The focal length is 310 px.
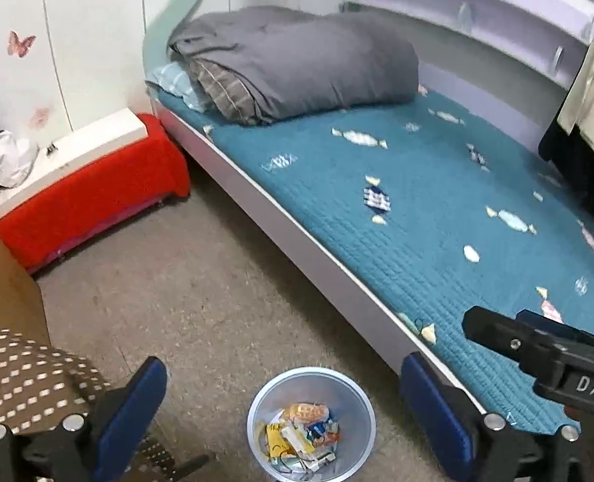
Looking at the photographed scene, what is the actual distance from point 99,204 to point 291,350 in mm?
875

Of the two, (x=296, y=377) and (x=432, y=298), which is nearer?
(x=432, y=298)

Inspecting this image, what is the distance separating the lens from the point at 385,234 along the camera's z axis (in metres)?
0.615

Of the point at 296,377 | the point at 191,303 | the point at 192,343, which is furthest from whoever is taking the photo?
the point at 191,303

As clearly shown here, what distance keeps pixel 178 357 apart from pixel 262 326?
0.927 ft

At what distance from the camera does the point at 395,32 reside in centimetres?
100.6

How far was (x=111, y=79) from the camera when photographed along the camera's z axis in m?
1.001

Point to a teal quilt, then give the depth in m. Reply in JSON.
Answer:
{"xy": [454, 220], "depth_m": 0.668}

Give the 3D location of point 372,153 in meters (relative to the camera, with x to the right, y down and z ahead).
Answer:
(0.217, -0.254, 0.838)

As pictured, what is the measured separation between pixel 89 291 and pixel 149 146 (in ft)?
1.917

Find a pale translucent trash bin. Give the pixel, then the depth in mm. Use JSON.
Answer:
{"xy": [268, 401], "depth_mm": 587}

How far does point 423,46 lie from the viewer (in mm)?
1257

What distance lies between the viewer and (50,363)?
0.443ft

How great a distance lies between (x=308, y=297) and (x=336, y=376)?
441 millimetres

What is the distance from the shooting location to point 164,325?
0.892 meters

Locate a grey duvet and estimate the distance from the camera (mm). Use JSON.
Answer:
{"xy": [299, 61], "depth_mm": 827}

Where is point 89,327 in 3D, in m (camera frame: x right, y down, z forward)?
(-0.716, 0.280, 0.848)

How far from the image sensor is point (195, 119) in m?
0.940

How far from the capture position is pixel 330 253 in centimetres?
60.2

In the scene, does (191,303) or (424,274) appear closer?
(424,274)

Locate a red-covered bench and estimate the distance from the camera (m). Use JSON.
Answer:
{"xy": [90, 195], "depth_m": 0.928}
